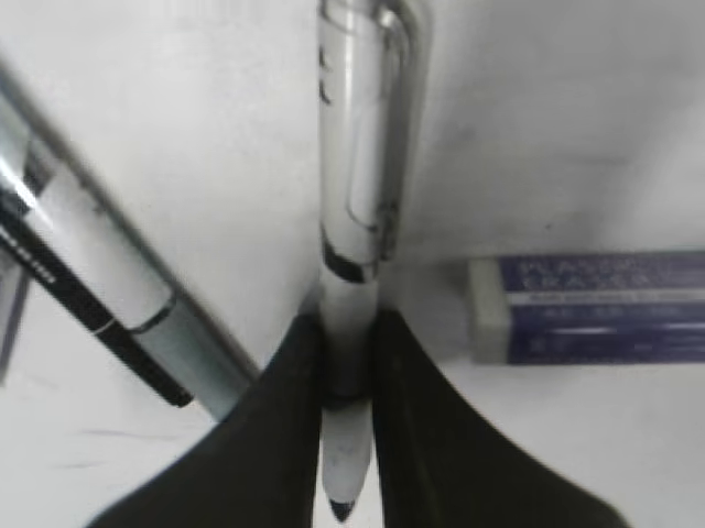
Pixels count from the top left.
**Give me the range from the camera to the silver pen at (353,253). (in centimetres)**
9.8 centimetres

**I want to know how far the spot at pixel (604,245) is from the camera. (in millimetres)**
104 millimetres

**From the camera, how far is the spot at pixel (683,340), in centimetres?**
9.4 centimetres

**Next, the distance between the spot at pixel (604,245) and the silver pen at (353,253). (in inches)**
1.9 inches

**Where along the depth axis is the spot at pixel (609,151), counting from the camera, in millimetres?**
94 millimetres

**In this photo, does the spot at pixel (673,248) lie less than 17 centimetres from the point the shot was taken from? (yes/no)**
yes

